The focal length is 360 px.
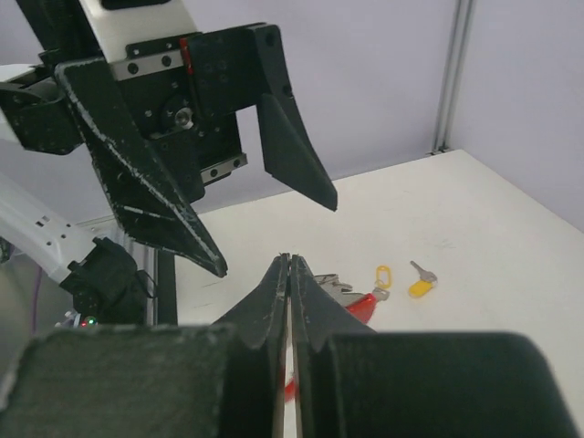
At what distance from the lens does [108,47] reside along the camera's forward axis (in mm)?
171

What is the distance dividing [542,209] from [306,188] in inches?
24.98

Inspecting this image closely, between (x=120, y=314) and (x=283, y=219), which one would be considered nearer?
(x=120, y=314)

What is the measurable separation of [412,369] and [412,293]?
21.92 inches

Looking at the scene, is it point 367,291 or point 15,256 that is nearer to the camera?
point 367,291

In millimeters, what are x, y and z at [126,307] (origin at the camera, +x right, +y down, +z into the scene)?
(-243, 122, 516)

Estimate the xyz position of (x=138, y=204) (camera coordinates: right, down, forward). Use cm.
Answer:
(-8.6, -1.1, 19.8)

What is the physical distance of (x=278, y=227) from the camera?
2.325 ft

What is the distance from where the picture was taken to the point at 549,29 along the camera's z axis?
0.579 m

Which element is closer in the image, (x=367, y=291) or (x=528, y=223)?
(x=367, y=291)

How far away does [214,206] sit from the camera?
0.863 metres

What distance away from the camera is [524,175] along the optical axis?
70.3cm

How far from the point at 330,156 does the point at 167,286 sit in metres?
0.485

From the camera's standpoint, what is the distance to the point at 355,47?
0.721m

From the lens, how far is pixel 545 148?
643mm

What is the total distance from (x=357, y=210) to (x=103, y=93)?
602mm

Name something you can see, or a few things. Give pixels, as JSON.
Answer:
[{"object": "small yellow ring", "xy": [382, 275]}]

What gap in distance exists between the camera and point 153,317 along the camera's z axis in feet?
1.862
